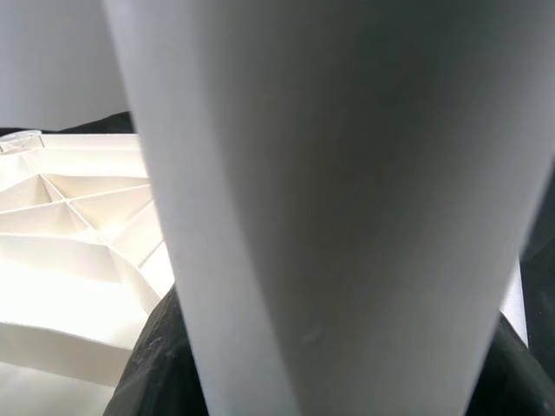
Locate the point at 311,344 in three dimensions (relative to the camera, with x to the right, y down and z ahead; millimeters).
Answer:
(6, 23, 58)

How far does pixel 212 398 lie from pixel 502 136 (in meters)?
0.065

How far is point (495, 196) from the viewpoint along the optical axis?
5.5cm

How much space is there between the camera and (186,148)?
53 millimetres

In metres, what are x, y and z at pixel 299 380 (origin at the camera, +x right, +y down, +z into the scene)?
(0.004, 0.031, 0.061)

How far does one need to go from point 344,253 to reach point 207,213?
0.075 ft

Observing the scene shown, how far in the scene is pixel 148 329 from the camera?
2.59 inches

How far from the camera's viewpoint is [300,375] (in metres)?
0.060

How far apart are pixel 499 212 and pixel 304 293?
34mm

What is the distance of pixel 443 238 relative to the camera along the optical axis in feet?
0.178

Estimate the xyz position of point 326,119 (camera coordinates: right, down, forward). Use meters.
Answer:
(0.006, -0.011, 0.047)

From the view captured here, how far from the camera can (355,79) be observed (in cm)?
4.5

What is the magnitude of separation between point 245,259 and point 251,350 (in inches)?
0.67

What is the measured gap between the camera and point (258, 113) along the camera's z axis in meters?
0.050

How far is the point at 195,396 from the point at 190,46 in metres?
0.064

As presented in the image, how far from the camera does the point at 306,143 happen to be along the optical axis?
0.048m

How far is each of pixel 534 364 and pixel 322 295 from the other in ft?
0.133

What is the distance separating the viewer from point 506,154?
2.01 inches
